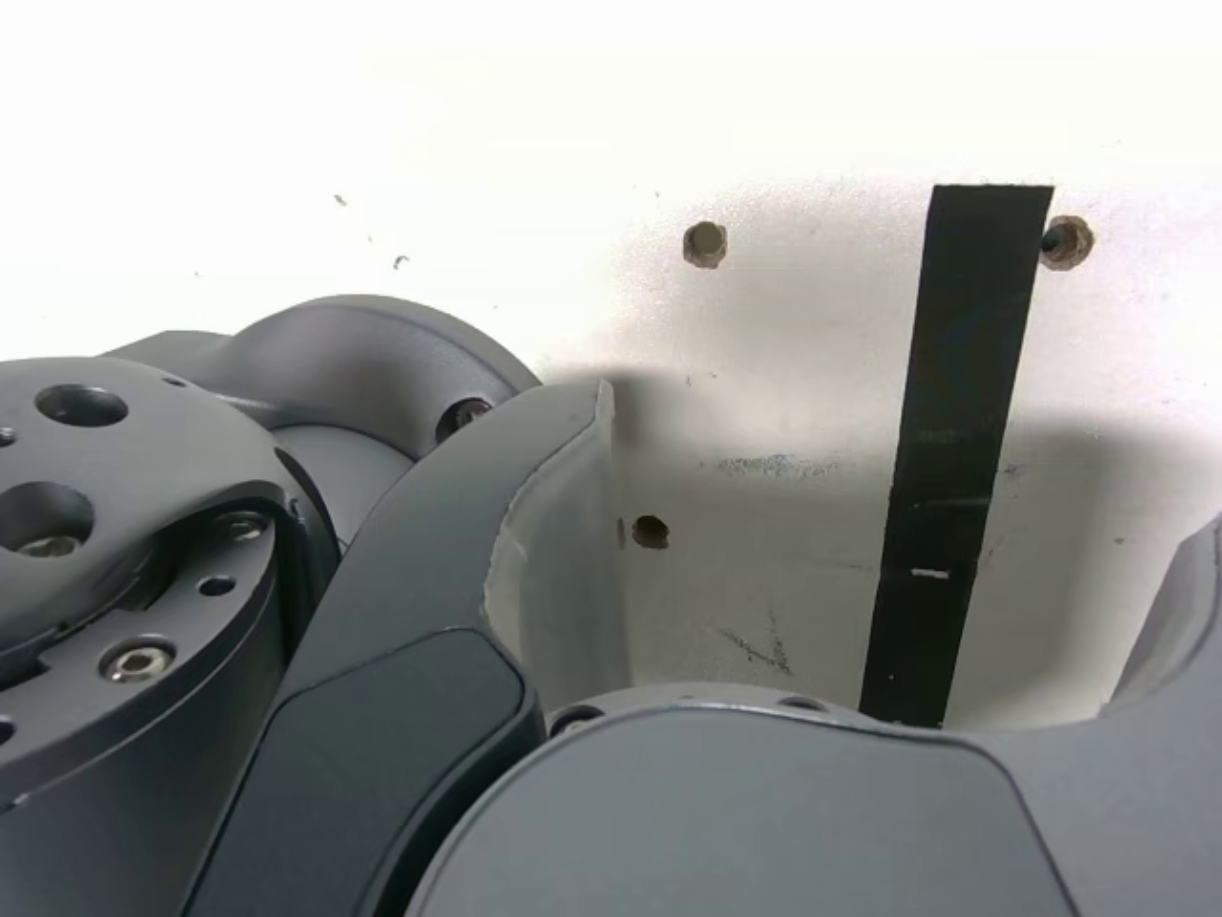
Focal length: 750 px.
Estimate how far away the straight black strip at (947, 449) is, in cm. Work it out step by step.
True span ≈ 2.0 cm
Edge pixels: (900, 440), (999, 459)
Span in the image = √((999 - 900)² + (459 - 440)²) = 101 px
Distance = focal length × true span / span in the image = 750 × 2.0 / 101 = 14.9 cm
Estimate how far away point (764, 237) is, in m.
0.14
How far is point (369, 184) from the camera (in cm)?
15.5
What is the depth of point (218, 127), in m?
0.16
